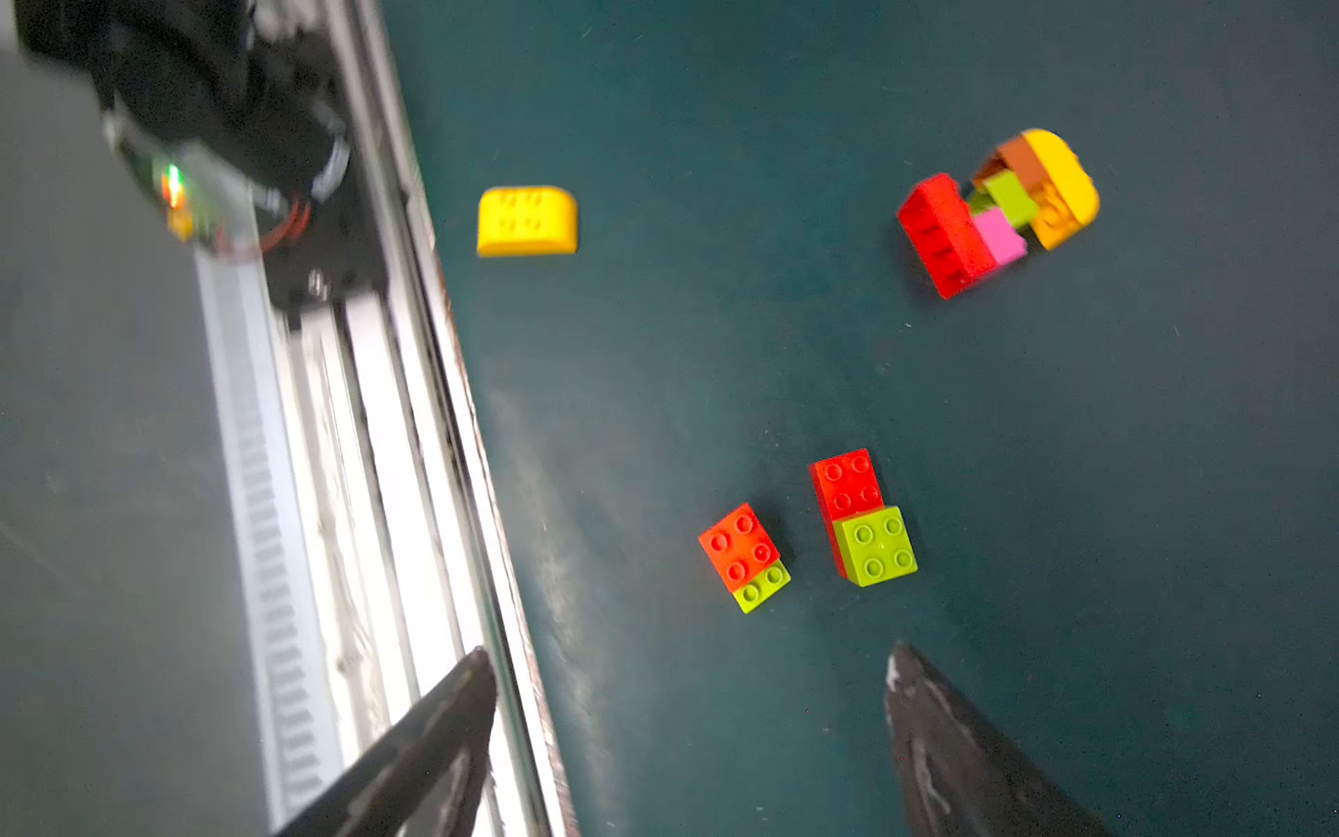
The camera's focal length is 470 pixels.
Work out how far the yellow plastic brick at (527,216) is from the camera's viewpoint. Measure in cm.
around 30.4 cm
How long is it, the yellow plastic brick at (527,216)? Measure in cm.
around 6.3 cm
